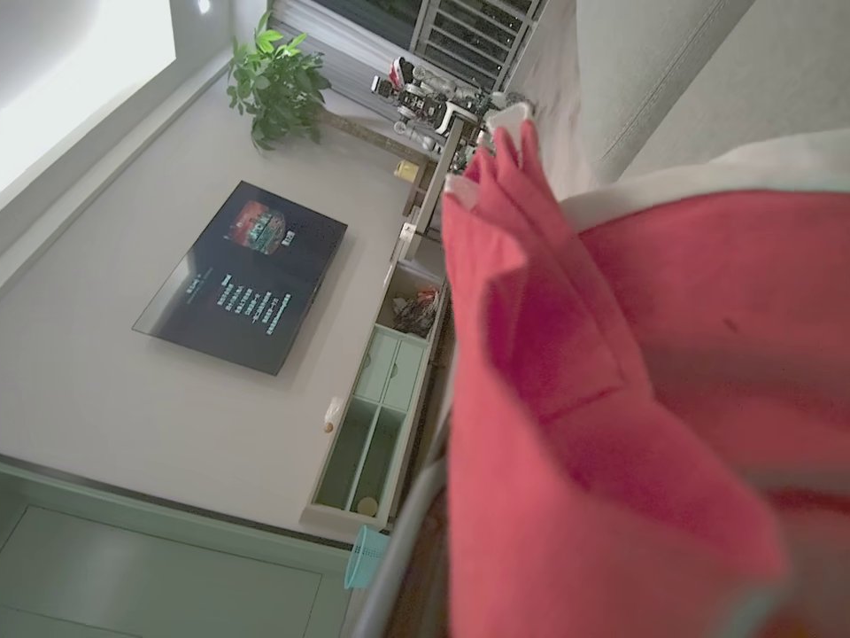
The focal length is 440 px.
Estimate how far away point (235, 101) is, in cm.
306.2
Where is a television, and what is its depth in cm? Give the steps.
Position in the image: (232, 302)
Opposite edges: (187, 252), (308, 308)
Apparent size = √((308 - 187)² + (308 - 252)²) = 133 px
Actual size ≈ 75.1 cm
Depth = focal length × actual size / apparent size = 440 × 75.1 / 133 = 248.5 cm
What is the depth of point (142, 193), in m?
2.617
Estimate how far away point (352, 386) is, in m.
2.213
